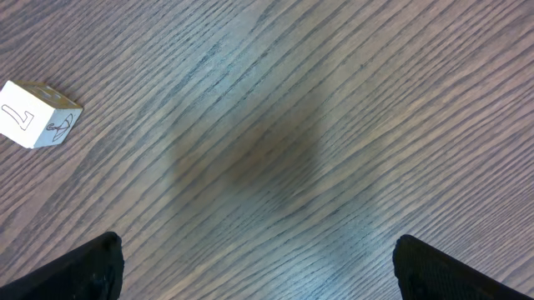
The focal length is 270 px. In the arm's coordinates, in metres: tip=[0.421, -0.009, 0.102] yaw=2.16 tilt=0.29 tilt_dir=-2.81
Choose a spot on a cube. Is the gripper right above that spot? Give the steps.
Cube: at (39, 113)
Where the gripper would land: (254, 175)
Error right in the image ≈ -0.128 m
Error up in the image ≈ 0.045 m
Image right, in the arm's axes = (cos(yaw), sin(yaw)) = (cos(2.16), sin(2.16)) = (-0.556, 0.831)
Image up, in the arm's axes = (-sin(yaw), cos(yaw)) = (-0.831, -0.556)
Move = error right * image right + error up * image up = -0.128 * (-0.556, 0.831) + 0.045 * (-0.831, -0.556) = (0.034, -0.131) m
New position = tip + move = (0.421, -0.009) + (0.034, -0.131) = (0.455, -0.140) m
Distance to move = sqrt(0.034^2 + (-0.131)^2) = 0.135 m
Lined up (within 0.02 m)? 0.135 >= 0.02, so no
